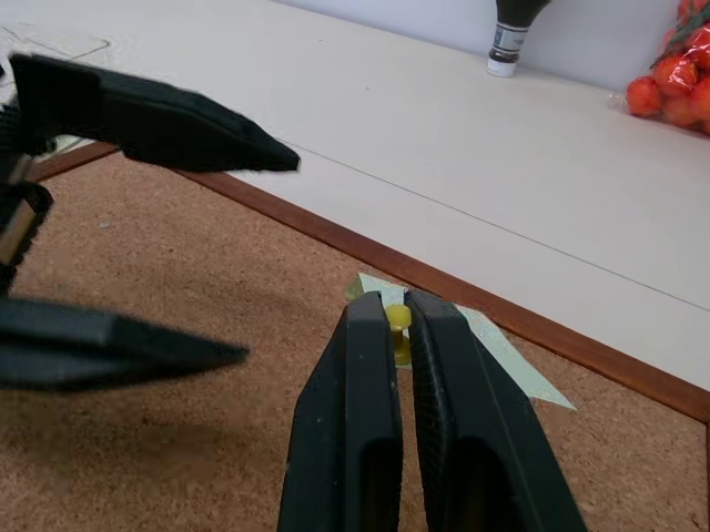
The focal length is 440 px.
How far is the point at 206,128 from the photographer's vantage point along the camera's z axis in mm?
133

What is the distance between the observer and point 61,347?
3.63 inches

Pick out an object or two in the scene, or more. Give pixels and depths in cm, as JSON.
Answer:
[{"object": "yellow pushpin", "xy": [398, 317], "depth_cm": 9.3}]

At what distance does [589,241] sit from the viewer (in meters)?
0.29

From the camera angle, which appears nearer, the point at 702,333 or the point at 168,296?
the point at 168,296

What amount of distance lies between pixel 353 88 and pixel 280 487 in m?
0.41

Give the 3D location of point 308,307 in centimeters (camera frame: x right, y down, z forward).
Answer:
(-1.8, 2.0, 20.3)

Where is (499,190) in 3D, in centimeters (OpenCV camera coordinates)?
(11.5, -5.7, 32.6)

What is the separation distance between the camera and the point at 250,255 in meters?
0.23

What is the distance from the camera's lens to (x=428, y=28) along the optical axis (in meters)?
0.62

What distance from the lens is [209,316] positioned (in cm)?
19.3

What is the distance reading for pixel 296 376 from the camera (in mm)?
174

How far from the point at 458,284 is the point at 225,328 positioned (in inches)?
4.57

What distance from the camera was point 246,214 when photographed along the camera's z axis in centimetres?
25.4

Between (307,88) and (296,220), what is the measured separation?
24.6 centimetres

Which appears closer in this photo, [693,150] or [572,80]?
[693,150]

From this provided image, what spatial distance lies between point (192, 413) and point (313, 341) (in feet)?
0.18

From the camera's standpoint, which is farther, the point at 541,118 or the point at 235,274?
the point at 541,118
